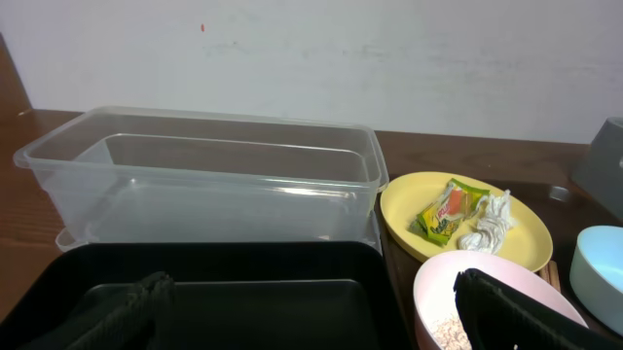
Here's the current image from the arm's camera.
The camera sees the surface at (285, 310) at a depth of 26.8 cm.
The camera sees the surface at (262, 90) at a depth of 58.3 cm.
The camera sees the surface at (388, 195) at a depth of 40.0 cm.
The camera sees the surface at (42, 24) at a depth of 53.8 cm.
The camera sees the surface at (418, 80) at a depth of 56.4 cm.
The camera sees the surface at (200, 29) at a depth of 53.3 cm.
The estimated depth of the surface at (531, 172) from the camera is 50.4 cm.
